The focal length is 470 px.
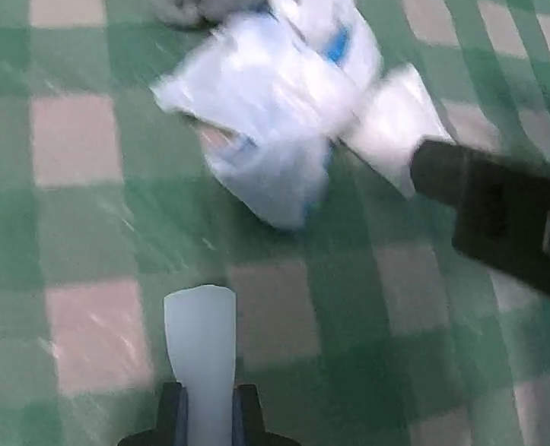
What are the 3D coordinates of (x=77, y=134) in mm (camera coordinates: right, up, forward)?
(-68, 33, 151)

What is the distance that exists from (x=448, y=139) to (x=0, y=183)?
166 mm

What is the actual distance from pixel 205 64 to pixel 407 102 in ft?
0.257

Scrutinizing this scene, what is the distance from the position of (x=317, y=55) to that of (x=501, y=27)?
164 mm

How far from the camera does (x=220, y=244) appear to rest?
16.0 centimetres

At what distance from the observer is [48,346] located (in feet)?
0.421

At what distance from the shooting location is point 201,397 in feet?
0.379

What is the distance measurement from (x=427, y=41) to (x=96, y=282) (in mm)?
194

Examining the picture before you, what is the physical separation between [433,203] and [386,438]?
0.326ft

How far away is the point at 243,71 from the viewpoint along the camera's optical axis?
0.147 m

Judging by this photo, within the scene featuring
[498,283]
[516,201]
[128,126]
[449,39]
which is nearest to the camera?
[516,201]

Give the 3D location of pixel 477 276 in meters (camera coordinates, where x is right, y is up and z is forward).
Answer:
(0.090, -0.021, 0.193)

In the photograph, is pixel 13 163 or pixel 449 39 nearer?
pixel 13 163

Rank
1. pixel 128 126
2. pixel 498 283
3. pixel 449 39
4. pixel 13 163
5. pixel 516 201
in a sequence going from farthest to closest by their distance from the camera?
pixel 449 39 → pixel 498 283 → pixel 128 126 → pixel 13 163 → pixel 516 201

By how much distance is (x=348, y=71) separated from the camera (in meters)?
0.161

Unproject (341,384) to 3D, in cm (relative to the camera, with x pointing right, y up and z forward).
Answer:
(2.5, -5.7, 16.0)

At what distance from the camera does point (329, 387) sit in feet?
0.519

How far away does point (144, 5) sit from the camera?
174 mm

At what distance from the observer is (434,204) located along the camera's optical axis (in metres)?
0.196

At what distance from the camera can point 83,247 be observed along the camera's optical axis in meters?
0.142

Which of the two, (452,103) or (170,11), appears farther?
(452,103)

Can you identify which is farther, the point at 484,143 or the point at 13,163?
the point at 484,143

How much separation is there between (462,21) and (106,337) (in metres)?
0.239
